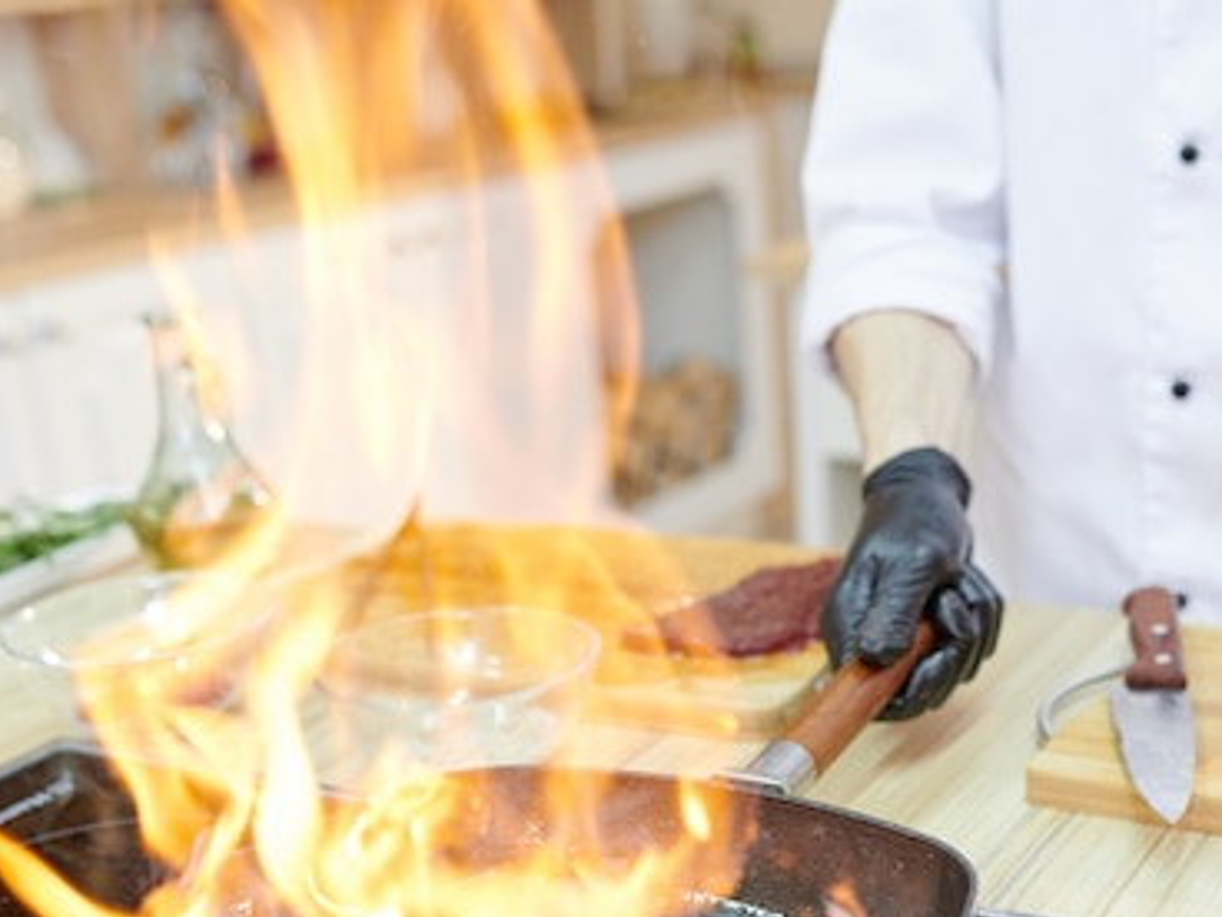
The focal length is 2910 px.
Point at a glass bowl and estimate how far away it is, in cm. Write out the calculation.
Pixel: (453, 689)
Opposite edges: (323, 712), (596, 662)
Size in pixels = √((596 - 323)² + (712 - 662)²) = 278 px
Real size ≈ 14.9 cm
Depth = focal length × real size / size in pixels = 2910 × 14.9 / 278 = 156.0 cm
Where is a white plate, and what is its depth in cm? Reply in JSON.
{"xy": [11, 579], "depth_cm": 178.0}
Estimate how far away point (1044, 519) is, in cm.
190.8
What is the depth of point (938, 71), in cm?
181.1
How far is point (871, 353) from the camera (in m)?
1.780
